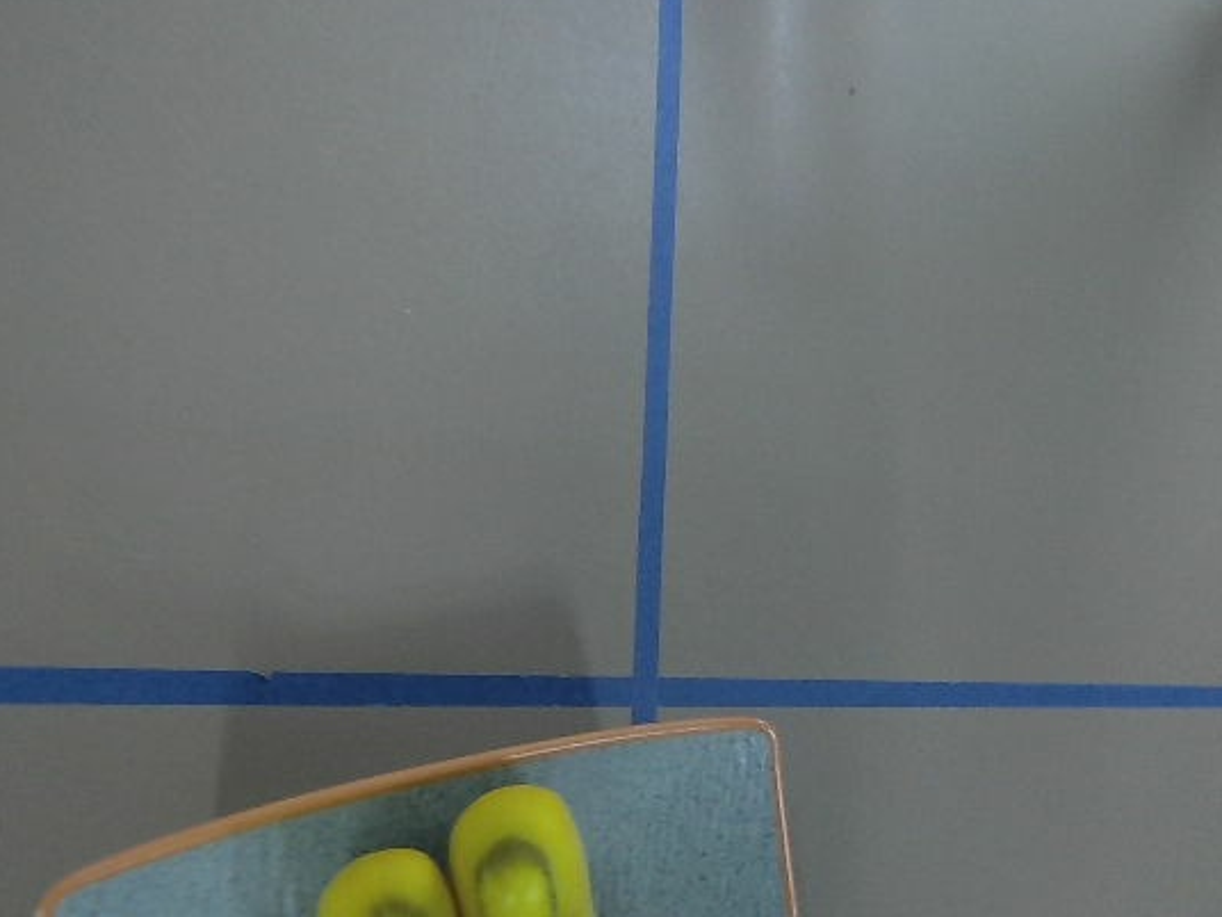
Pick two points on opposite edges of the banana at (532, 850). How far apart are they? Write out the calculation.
True size ≈ 3.2 cm
Edge pixels: (450, 850), (582, 850)
Apparent size = 582 - 450 = 132 px
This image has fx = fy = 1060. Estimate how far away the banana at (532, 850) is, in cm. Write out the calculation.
Depth = focal length * true size / apparent size = 1060 * 3.2 / 132 = 25.7 cm
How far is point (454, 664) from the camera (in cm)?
34.8
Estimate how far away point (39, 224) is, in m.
0.315
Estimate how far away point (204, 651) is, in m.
0.317
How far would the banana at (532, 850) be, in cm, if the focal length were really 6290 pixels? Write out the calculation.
Depth = focal length * true size / apparent size = 6290 * 3.2 / 132 = 152.5 cm
